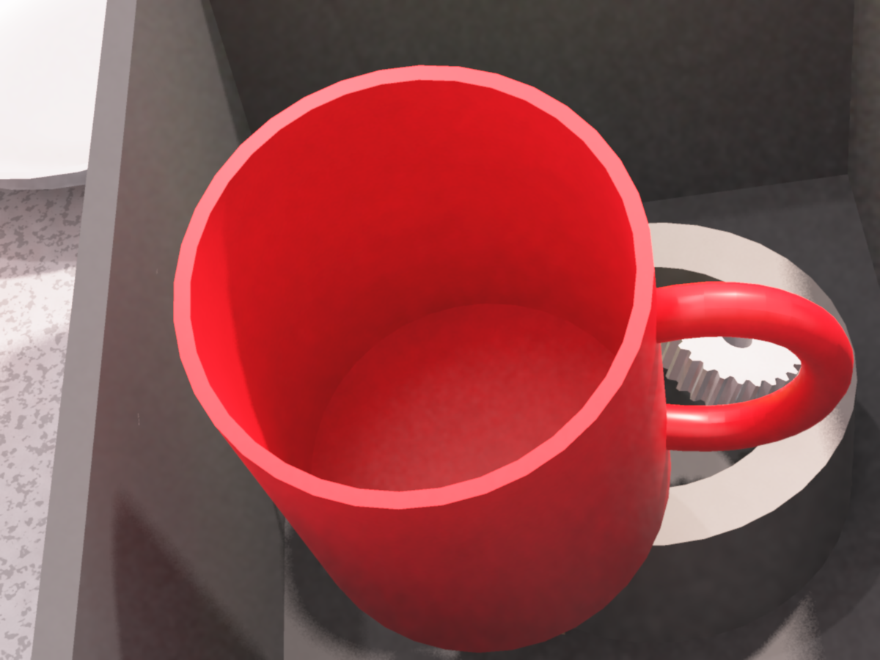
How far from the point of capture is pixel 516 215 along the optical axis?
1.227ft

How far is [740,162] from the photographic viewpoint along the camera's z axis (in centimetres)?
57.1

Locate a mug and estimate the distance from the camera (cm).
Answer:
(460, 349), 41.8 cm

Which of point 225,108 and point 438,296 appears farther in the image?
point 225,108

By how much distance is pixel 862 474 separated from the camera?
0.503 m

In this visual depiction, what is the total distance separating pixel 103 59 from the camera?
0.407 meters

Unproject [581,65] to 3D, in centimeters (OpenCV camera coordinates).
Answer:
(4.3, -8.0, 53.7)

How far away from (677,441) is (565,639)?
124 mm

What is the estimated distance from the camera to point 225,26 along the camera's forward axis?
1.702 ft

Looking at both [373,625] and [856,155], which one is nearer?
[373,625]

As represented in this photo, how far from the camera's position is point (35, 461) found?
1.818 ft

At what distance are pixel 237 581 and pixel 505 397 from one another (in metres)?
0.088

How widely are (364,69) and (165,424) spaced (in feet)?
0.581

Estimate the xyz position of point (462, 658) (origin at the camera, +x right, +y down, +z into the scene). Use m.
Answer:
(0.006, 0.089, 0.484)

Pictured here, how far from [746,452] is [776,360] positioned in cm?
6.2

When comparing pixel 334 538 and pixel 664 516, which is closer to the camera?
pixel 334 538

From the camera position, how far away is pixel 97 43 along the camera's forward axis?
0.676 m

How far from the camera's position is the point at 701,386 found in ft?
1.484
